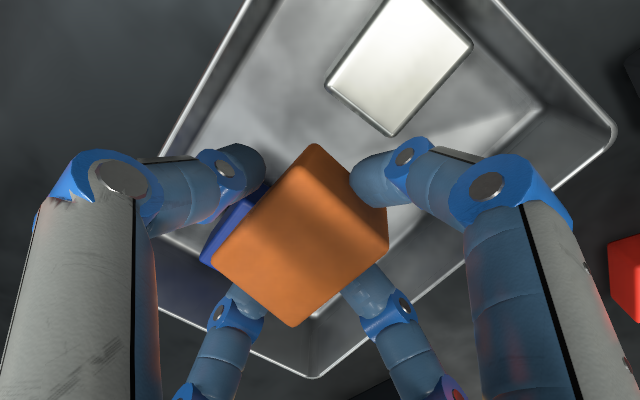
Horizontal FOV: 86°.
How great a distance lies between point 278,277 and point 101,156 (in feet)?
0.216

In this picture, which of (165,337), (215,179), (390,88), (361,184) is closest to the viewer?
(215,179)

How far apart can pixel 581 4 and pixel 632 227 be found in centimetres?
14.1

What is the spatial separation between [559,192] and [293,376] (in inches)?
9.48

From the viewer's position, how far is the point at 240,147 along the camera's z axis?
0.378ft

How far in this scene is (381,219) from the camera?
0.117 m

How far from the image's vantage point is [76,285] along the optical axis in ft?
0.160

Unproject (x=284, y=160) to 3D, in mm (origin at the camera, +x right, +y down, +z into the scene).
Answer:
(-19, -22, 188)

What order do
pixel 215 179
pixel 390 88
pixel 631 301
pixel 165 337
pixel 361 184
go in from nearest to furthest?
pixel 215 179 → pixel 361 184 → pixel 390 88 → pixel 631 301 → pixel 165 337

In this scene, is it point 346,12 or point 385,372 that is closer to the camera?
point 346,12

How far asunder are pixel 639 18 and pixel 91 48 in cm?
25.4

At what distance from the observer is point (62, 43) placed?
0.534ft

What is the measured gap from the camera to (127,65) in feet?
0.549

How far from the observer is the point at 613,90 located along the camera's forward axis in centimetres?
17.0

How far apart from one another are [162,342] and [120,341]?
0.260 meters

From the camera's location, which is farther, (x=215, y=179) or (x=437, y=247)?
(x=437, y=247)

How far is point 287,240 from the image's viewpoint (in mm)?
109

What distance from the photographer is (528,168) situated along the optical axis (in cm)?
6.4

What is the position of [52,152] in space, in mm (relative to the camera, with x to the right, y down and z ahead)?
(-149, -26, 191)

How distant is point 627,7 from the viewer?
0.152 m

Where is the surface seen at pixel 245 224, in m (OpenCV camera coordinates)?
(-0.024, 0.008, 0.110)

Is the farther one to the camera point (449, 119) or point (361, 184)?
point (449, 119)
